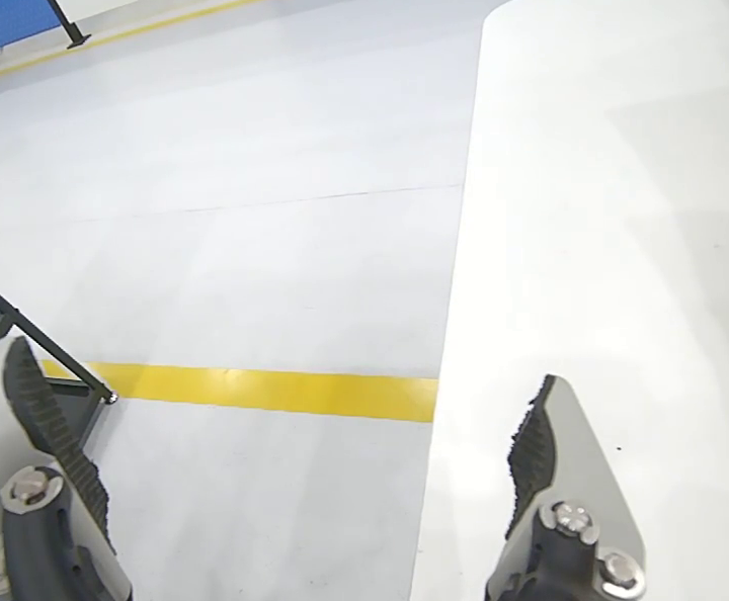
The z-distance from the camera to the surface at (430,164) is 142.6cm.
Weighing the surface at (17,59) against the surface at (668,165) for camera distance, the nearer is the surface at (668,165).
Seen from the camera, the surface at (219,295) lies at a depth of 125.5cm.
As the crow flies, the surface at (196,554) to the surface at (163,351) is 52.2cm.
The camera is separated from the surface at (196,554) by 83.4cm.
The segment joining the surface at (219,295) and the surface at (430,164) has a length of 68.7cm.
Taking depth into account, the surface at (668,165) and the surface at (17,59) are 414.2cm apart.
When the surface at (163,351) and the surface at (191,535) are compared by camera distance, the farther is the surface at (163,351).
